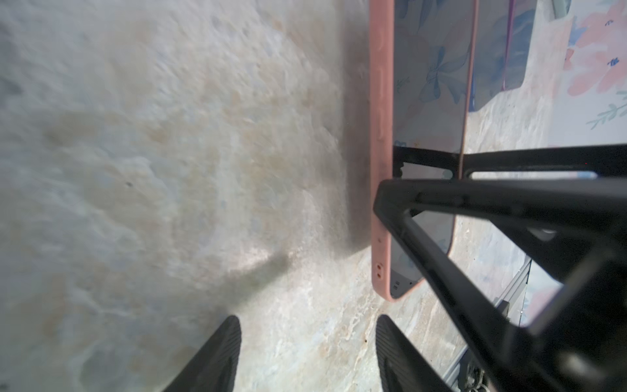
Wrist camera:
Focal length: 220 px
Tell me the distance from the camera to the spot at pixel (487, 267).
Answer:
approximately 0.329 metres
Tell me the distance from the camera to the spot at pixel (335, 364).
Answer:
approximately 0.144 metres
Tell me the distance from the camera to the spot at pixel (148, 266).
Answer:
approximately 0.075 metres
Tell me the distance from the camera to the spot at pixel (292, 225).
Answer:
approximately 0.106 metres
